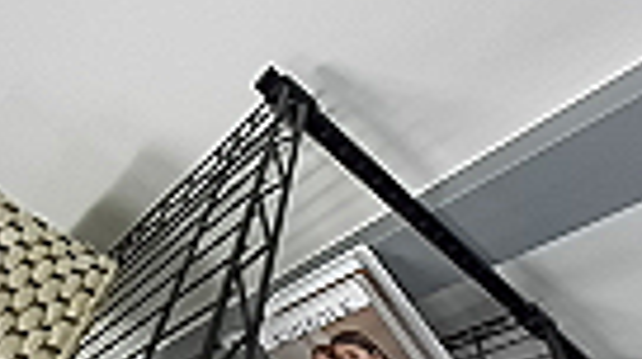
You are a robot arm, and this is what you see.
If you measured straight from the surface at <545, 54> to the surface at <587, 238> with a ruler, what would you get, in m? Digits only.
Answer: 0.250
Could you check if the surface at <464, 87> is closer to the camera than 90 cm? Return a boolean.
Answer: True
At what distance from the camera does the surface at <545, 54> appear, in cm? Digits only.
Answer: 40.5
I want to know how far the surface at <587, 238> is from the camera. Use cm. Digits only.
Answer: 52.0
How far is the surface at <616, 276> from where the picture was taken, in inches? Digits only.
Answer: 21.7
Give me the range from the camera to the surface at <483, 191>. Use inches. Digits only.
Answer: 18.2
